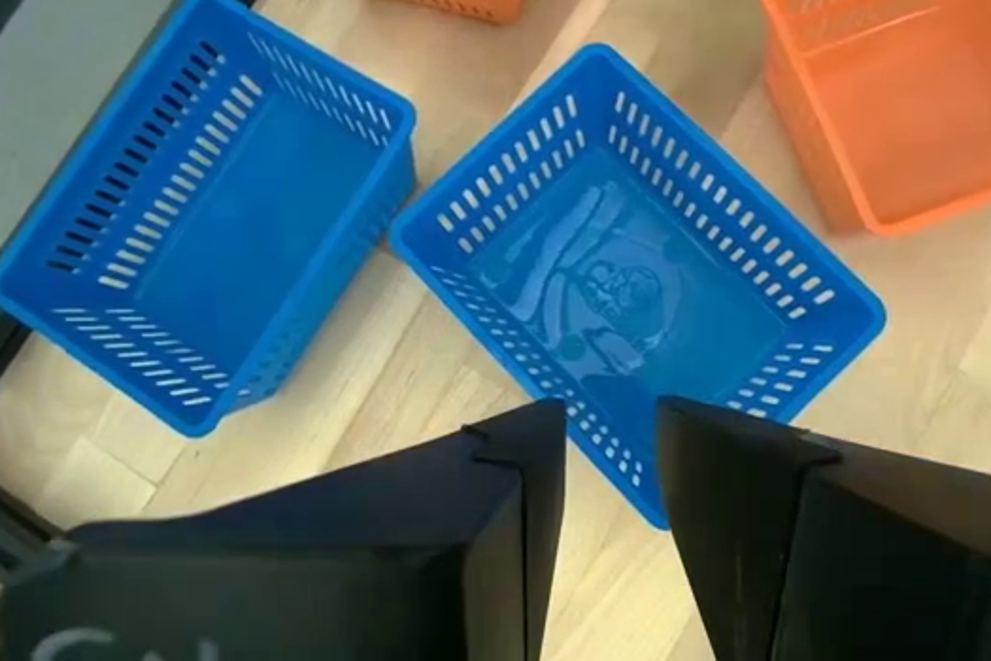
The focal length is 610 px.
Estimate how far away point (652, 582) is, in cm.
26.7
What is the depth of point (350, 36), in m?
0.312
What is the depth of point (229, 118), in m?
0.298
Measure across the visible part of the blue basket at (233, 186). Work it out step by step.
True span ≈ 15.4 cm
Opposite edges: (104, 375), (322, 53)
Span in the image = √((322 − 104)² + (375 − 53)²) = 389 px
